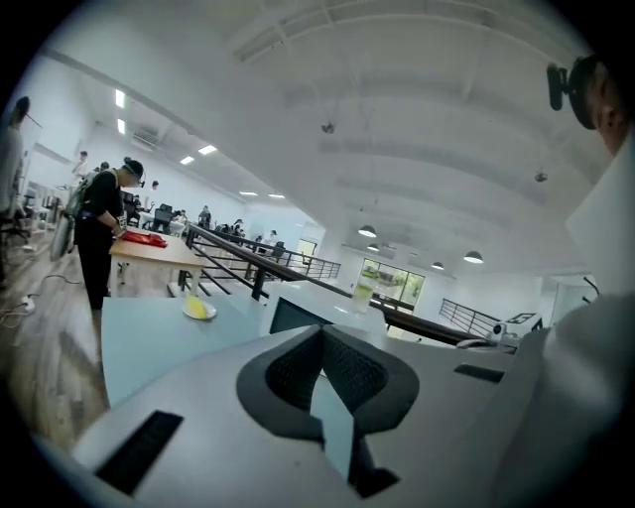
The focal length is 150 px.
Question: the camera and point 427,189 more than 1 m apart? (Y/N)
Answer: Y

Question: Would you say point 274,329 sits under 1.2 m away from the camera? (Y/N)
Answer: Y

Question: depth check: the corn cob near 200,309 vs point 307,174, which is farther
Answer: point 307,174

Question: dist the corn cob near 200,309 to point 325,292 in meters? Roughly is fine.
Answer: 0.6

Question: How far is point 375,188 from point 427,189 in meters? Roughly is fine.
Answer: 1.3

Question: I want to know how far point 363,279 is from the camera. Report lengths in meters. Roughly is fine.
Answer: 0.5

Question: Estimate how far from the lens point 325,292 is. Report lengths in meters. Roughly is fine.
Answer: 0.7

